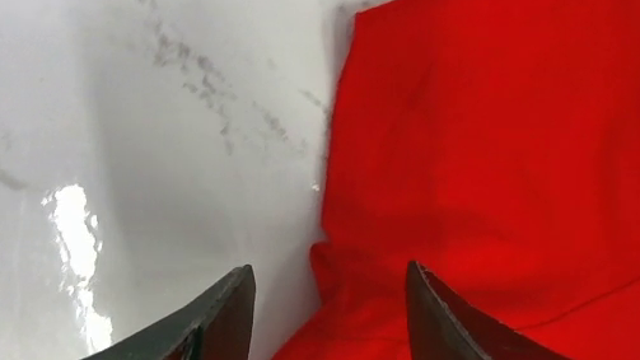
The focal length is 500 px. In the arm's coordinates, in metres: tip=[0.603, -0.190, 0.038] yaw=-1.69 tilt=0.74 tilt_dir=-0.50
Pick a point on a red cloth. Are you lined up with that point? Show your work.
Red cloth: at (533, 127)
Going straight down, the gripper lands at: (311, 258)
Offset right in the picture ~ 0.081 m
Offset up in the picture ~ 0.042 m
Picture right, in the arm's axes = (cos(yaw), sin(yaw)) = (cos(-1.69), sin(-1.69)) = (-0.119, -0.993)
Picture up, in the arm's axes = (-sin(yaw), cos(yaw)) = (0.993, -0.119)
Move = offset right * picture right + offset up * picture up = 0.081 * (-0.119, -0.993) + 0.042 * (0.993, -0.119) = (0.032, -0.085) m
New position = tip + move = (0.603, -0.190) + (0.032, -0.085) = (0.635, -0.275) m
Distance to move = sqrt(0.032**2 + (-0.085)**2) = 0.091 m
Lined up (within 0.02 m)? 0.091 >= 0.02, so no
